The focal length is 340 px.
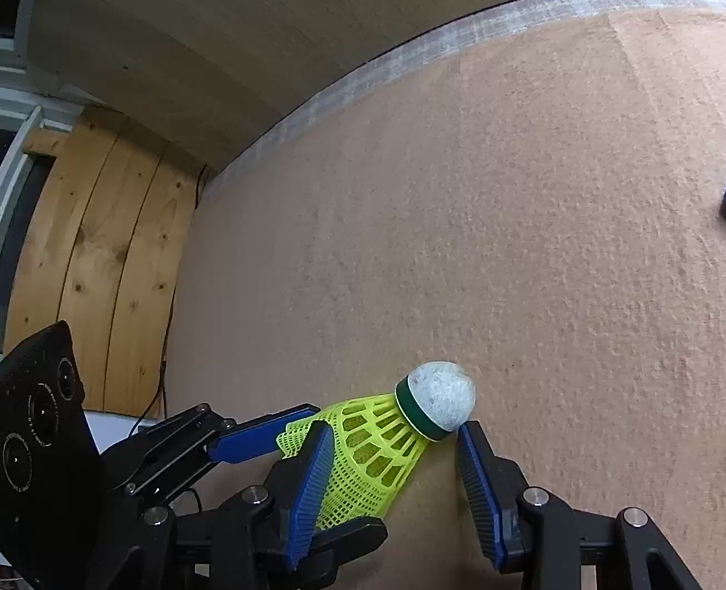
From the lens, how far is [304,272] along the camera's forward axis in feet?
0.645

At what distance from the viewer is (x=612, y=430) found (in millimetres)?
73

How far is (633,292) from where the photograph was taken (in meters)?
0.079

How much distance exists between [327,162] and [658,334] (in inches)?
7.90

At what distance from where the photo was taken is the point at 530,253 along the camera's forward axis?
0.106 m

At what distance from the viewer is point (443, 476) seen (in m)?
0.108

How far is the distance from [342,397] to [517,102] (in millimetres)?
154

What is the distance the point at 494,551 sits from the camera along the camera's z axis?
0.055 m

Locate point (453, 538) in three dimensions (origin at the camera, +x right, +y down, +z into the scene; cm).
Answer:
(3.1, 8.6, 9.7)

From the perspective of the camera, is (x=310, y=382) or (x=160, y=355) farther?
(x=160, y=355)

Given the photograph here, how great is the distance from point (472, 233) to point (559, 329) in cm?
5.0

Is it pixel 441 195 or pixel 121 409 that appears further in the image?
pixel 121 409

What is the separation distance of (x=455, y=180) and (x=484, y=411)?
9.3 centimetres

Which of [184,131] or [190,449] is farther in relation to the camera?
[184,131]

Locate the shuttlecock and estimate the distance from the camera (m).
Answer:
[381,450], 0.108 m

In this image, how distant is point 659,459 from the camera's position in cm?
6.0

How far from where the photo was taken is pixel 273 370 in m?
0.198

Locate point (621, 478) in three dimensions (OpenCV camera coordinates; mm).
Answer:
(73, 50, 66)
